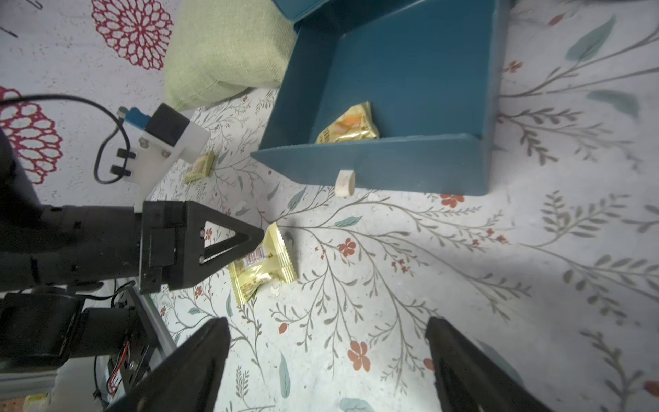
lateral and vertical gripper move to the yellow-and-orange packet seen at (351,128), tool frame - 21 millimetres to the right, 50 millimetres up.
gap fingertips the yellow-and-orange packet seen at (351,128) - 163 millimetres.
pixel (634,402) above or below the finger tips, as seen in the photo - Below.
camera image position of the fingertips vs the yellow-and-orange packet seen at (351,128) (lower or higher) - Lower.
